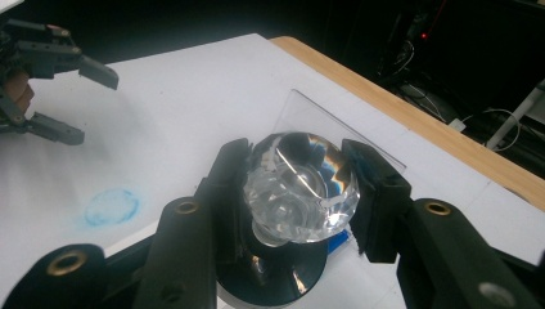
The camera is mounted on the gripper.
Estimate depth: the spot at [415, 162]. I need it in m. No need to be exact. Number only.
0.37
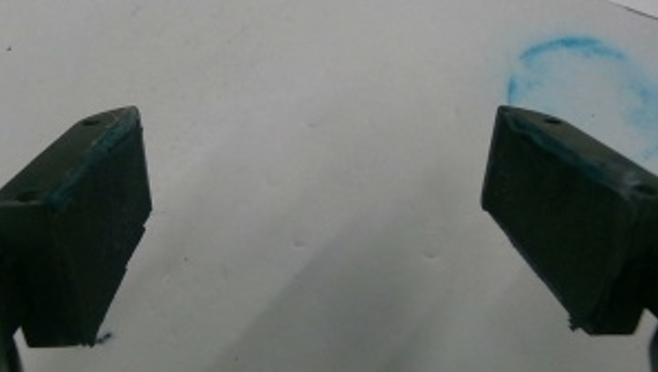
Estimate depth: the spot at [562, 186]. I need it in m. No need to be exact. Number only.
0.08
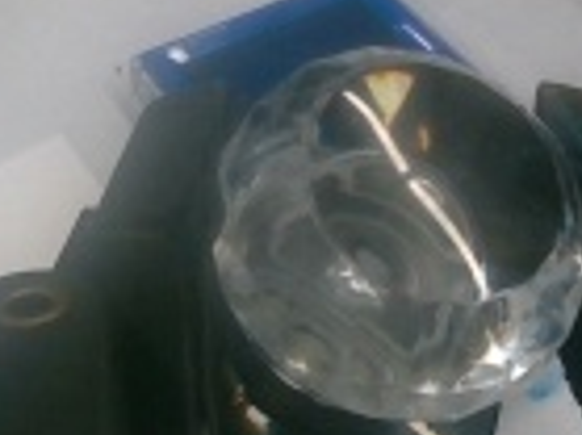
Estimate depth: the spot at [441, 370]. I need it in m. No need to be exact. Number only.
0.08
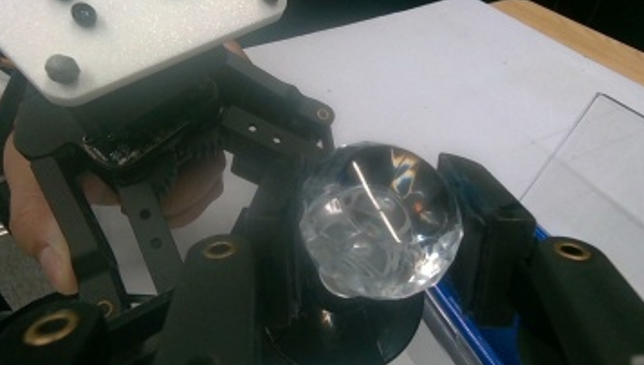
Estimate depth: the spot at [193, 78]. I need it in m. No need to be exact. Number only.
0.14
